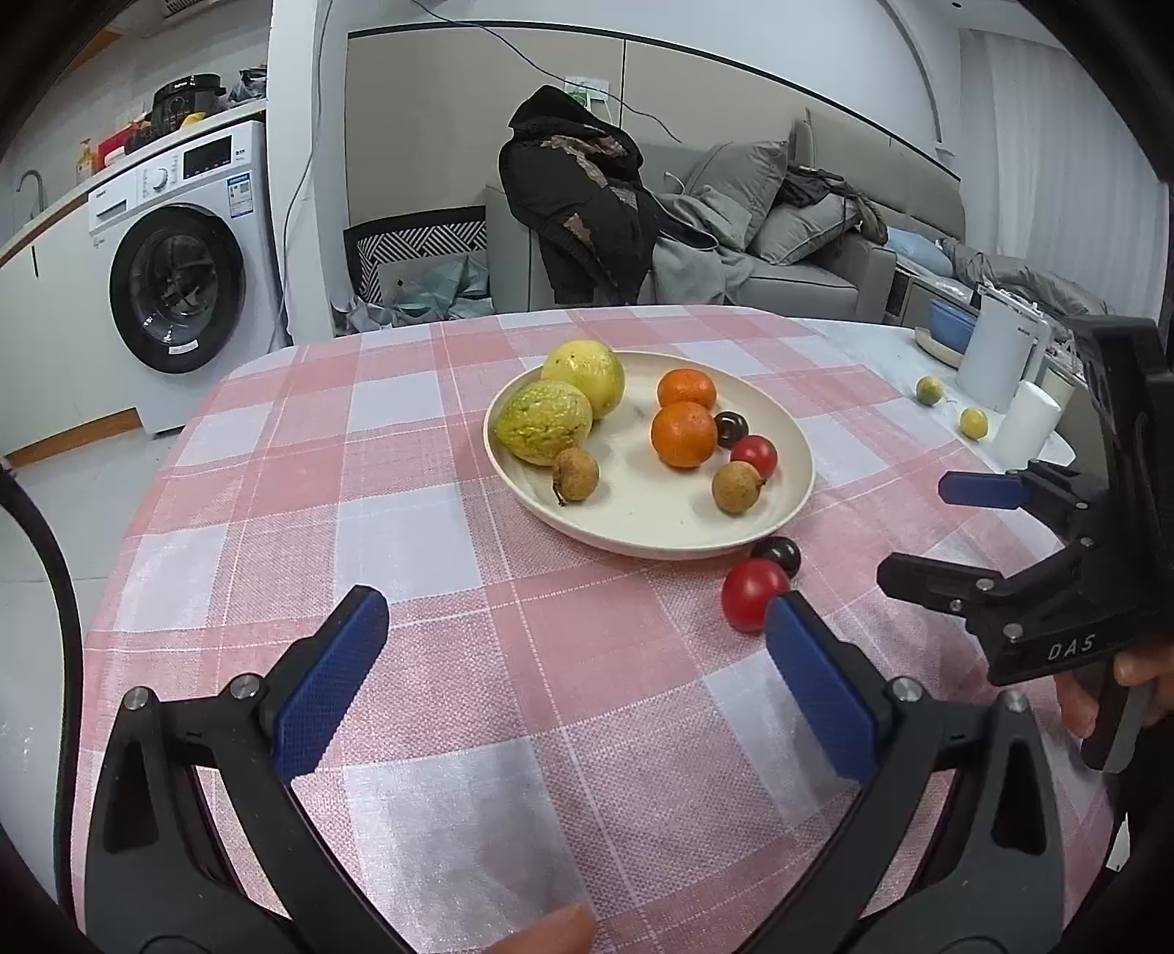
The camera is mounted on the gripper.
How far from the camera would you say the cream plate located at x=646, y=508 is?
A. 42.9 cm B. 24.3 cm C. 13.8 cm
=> B. 24.3 cm
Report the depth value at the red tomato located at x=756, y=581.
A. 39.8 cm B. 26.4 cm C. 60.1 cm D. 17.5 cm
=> D. 17.5 cm
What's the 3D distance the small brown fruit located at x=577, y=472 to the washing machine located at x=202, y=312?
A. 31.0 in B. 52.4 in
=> B. 52.4 in
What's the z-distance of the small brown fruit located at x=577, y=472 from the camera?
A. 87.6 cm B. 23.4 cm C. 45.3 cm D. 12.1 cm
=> B. 23.4 cm
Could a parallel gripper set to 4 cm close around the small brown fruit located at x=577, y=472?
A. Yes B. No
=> A. Yes
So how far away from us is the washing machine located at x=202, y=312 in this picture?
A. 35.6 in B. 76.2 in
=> A. 35.6 in
